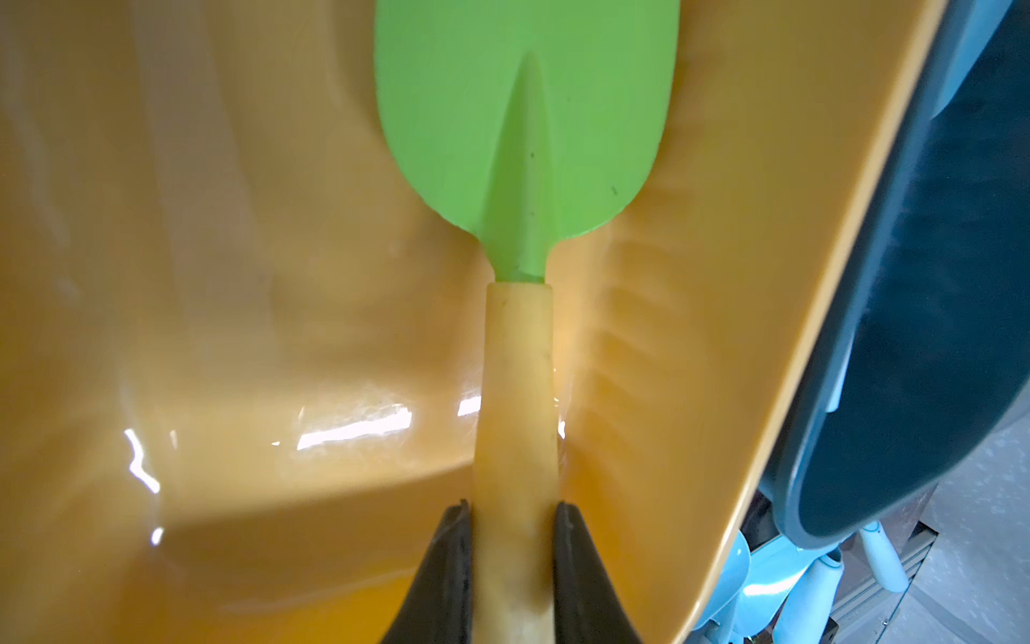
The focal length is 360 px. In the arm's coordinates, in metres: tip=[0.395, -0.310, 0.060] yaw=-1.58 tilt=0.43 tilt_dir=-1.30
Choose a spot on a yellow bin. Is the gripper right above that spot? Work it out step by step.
Yellow bin: at (241, 296)
Going straight down, the gripper lands at: (513, 524)
Error right in the image: about -0.057 m
Error up in the image: about 0.054 m
Image right, in the arm's axes = (cos(yaw), sin(yaw)) = (cos(-1.58), sin(-1.58)) = (-0.009, -1.000)
Image up, in the arm's axes = (-sin(yaw), cos(yaw)) = (1.000, -0.009)
Move = error right * image right + error up * image up = -0.057 * (-0.009, -1.000) + 0.054 * (1.000, -0.009) = (0.055, 0.057) m
Target = tip + move = (0.395, -0.310) + (0.055, 0.057) = (0.450, -0.253) m
Distance to move = sqrt(0.055^2 + 0.057^2) = 0.079 m
Lined up (within 0.02 m)? 0.079 >= 0.02, so no
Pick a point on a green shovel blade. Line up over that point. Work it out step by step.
Green shovel blade: at (523, 90)
Going straight down, the gripper lands at: (513, 524)
Error right in the image: about 0.011 m
Error up in the image: about 0.098 m
Image right, in the arm's axes = (cos(yaw), sin(yaw)) = (cos(-1.58), sin(-1.58)) = (-0.009, -1.000)
Image up, in the arm's axes = (-sin(yaw), cos(yaw)) = (1.000, -0.009)
Move = error right * image right + error up * image up = 0.011 * (-0.009, -1.000) + 0.098 * (1.000, -0.009) = (0.098, -0.012) m
Target = tip + move = (0.395, -0.310) + (0.098, -0.012) = (0.493, -0.322) m
Distance to move = sqrt(0.098^2 + (-0.012)^2) = 0.099 m
Lined up before moving (within 0.02 m)? 0.099 >= 0.02, so no
